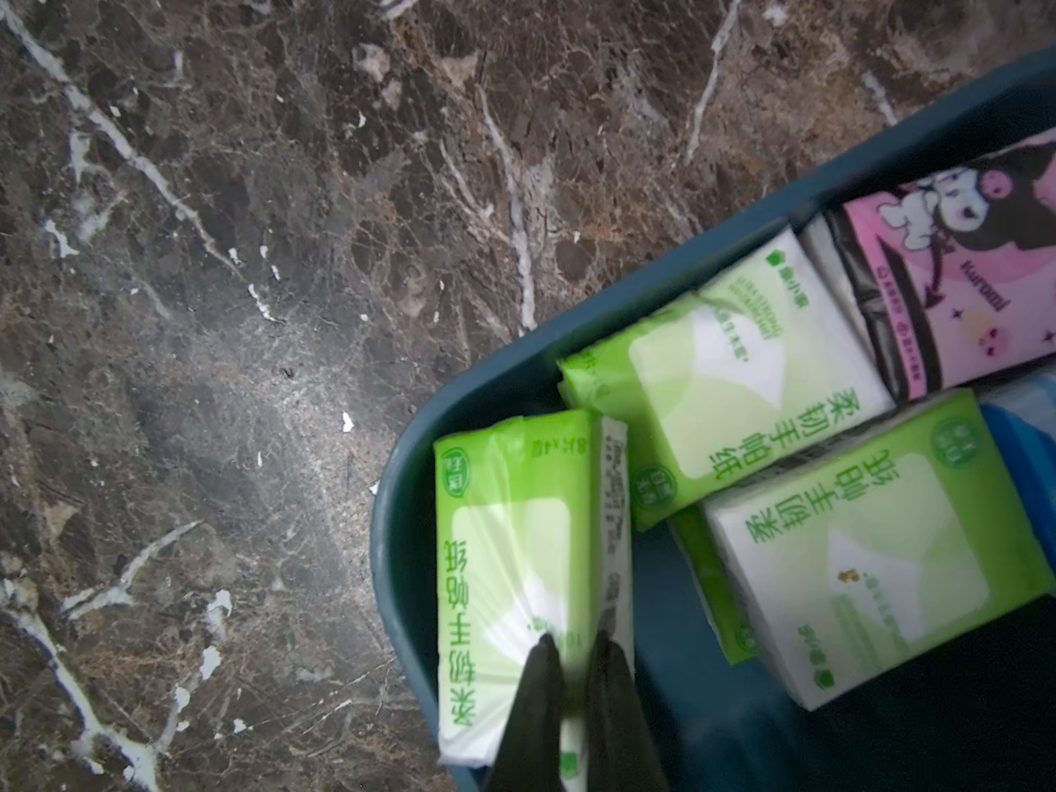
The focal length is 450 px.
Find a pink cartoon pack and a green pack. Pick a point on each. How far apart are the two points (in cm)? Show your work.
Pink cartoon pack: at (1004, 259), depth ≈ 11.4 cm
Green pack: at (740, 375), depth ≈ 11.6 cm
Difference in the image plane ≈ 7.2 cm
Depth difference = 11.6 - 11.4 = 0.2 cm
Straight-line distance = √(difference in the image plane² + depth difference²) = √(7.2² + 0.2²) = 7.2 cm
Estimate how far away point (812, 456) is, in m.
0.120
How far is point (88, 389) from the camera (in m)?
0.190
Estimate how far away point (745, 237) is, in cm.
11.1
